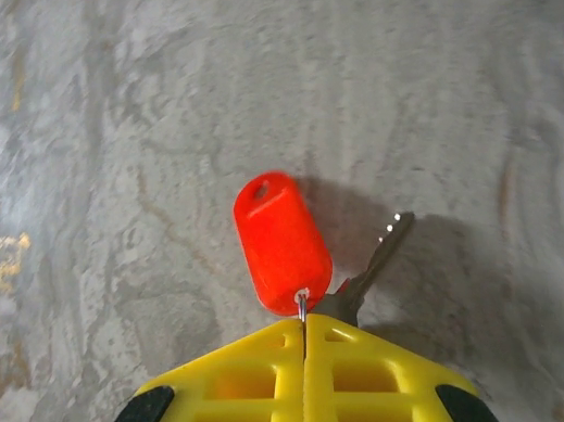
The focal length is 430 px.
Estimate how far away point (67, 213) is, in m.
0.15
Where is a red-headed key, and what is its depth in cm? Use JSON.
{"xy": [289, 260], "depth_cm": 11.2}
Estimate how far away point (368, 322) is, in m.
0.12
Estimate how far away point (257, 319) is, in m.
0.13
